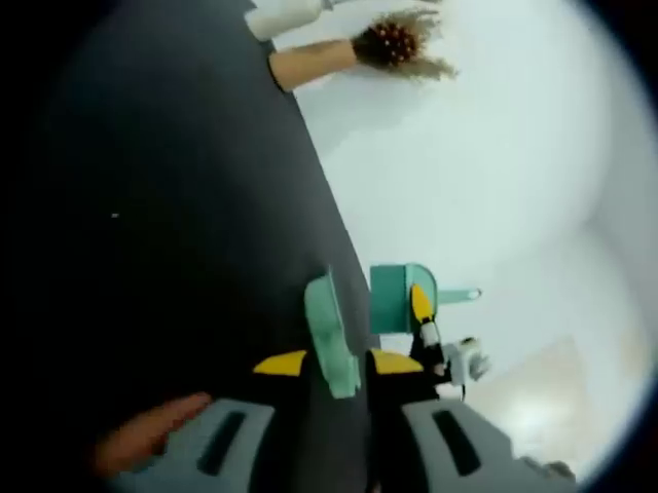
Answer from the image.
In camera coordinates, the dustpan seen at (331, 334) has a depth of 18.7 centimetres.
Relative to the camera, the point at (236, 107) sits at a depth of 13.9 centimetres.
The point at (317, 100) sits 41.7 centimetres from the camera.
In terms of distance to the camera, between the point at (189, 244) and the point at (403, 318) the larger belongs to the point at (403, 318).
